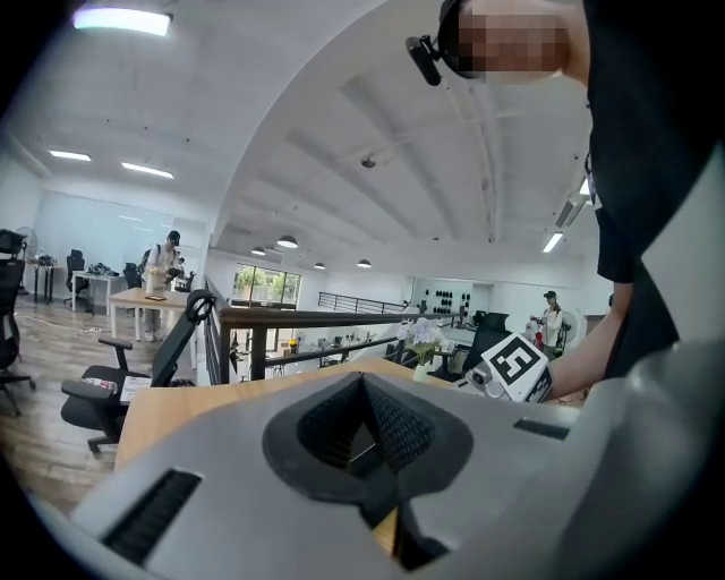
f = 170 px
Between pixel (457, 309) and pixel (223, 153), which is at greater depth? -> Pixel (457, 309)
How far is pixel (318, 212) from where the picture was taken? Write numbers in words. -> Seventeen feet
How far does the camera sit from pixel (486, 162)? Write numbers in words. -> Six feet
